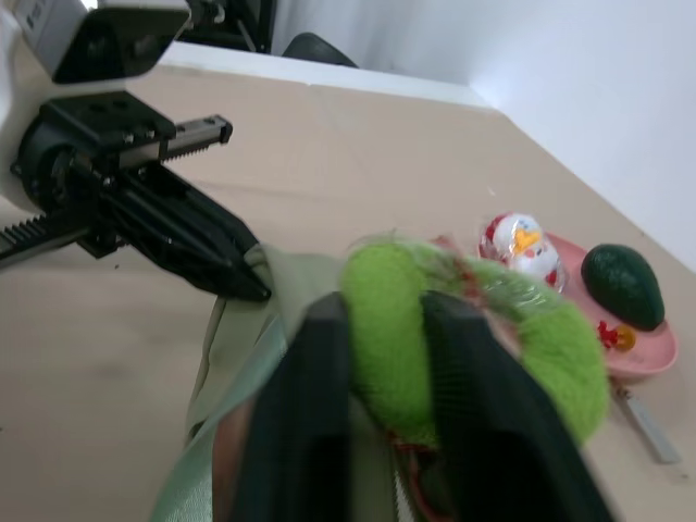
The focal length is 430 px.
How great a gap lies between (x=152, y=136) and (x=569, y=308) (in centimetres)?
15.5

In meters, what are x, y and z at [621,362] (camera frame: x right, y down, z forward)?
(0.230, 0.084, 0.351)

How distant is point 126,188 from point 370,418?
0.410ft

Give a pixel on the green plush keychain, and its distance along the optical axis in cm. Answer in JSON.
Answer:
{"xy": [560, 353], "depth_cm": 10.2}

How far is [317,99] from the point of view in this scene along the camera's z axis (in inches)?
25.08

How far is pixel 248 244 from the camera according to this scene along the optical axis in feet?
0.54

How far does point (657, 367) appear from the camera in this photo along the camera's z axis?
0.35 metres

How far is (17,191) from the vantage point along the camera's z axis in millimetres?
167

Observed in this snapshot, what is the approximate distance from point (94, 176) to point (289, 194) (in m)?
0.28

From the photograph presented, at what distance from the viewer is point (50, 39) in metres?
0.13

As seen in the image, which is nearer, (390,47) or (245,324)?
(245,324)

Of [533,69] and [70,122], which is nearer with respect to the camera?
[70,122]

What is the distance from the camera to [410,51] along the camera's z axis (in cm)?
98.8

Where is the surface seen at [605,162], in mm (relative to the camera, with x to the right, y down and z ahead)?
(385, -145, 625)

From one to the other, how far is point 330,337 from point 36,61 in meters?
0.14

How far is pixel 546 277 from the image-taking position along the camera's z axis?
380 mm

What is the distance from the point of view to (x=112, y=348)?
251 millimetres

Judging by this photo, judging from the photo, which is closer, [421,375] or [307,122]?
[421,375]
